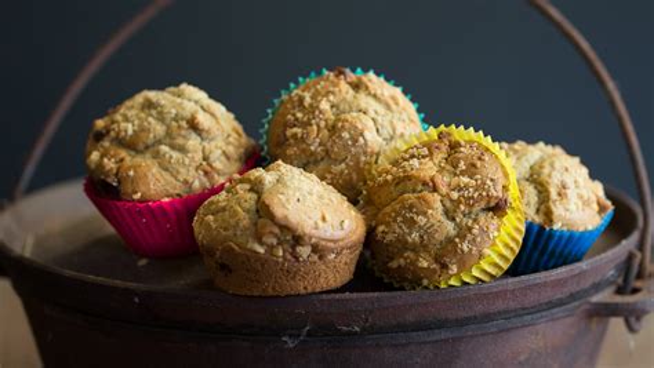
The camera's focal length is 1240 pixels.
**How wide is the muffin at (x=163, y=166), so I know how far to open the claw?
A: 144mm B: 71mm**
B: 71mm

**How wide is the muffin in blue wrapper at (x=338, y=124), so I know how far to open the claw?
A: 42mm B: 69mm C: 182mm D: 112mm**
B: 69mm

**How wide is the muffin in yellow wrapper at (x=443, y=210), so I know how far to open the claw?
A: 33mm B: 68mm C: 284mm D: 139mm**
B: 68mm

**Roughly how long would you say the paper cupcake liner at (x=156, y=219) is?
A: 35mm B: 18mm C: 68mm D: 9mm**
C: 68mm

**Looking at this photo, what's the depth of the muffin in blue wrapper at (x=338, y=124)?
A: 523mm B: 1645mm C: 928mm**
A: 523mm

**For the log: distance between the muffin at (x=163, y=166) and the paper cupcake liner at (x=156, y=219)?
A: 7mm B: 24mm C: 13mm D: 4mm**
B: 24mm

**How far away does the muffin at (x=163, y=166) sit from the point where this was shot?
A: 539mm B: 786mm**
A: 539mm

